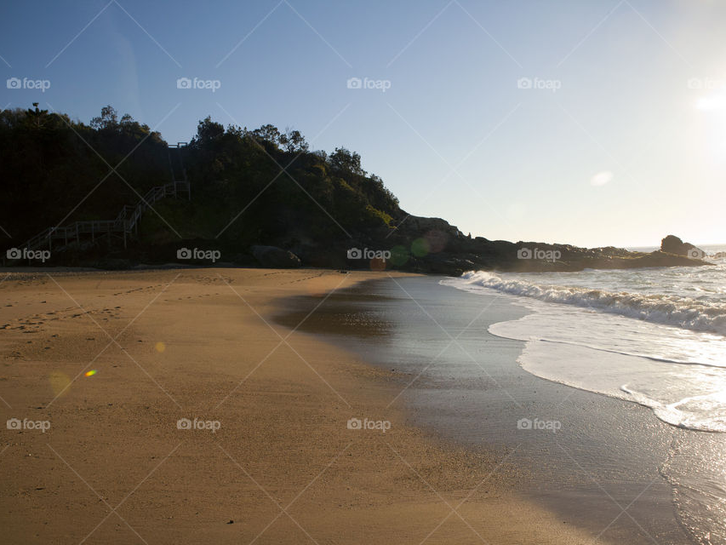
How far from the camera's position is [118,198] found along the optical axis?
31827 mm

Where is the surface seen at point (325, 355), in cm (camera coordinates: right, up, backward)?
(-55, -121, -655)

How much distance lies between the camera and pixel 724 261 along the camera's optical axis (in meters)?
50.0

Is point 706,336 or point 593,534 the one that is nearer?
point 593,534

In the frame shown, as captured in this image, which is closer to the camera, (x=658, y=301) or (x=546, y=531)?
(x=546, y=531)

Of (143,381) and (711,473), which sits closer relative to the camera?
(711,473)

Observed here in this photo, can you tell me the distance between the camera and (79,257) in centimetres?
2528

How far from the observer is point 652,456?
3447 millimetres

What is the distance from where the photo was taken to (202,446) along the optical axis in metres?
3.33

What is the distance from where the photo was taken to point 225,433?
11.8ft

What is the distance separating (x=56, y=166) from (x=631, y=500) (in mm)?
39202

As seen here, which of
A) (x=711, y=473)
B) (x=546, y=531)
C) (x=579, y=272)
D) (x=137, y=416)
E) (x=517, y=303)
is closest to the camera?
(x=546, y=531)

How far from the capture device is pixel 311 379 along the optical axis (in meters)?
5.25

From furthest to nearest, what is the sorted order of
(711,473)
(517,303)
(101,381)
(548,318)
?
(517,303), (548,318), (101,381), (711,473)

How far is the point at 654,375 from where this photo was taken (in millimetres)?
5756

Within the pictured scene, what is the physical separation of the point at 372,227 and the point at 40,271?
25.4 m

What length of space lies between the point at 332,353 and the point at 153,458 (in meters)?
3.76

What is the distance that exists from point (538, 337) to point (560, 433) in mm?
4803

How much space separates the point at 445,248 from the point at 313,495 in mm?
39105

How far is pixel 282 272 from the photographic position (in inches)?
994

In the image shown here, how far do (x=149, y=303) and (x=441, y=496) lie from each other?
32.3 feet

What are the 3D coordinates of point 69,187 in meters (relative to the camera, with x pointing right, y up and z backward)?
(-20.96, 6.04, -31.49)

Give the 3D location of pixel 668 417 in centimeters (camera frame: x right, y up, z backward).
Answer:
(284, -135, -424)
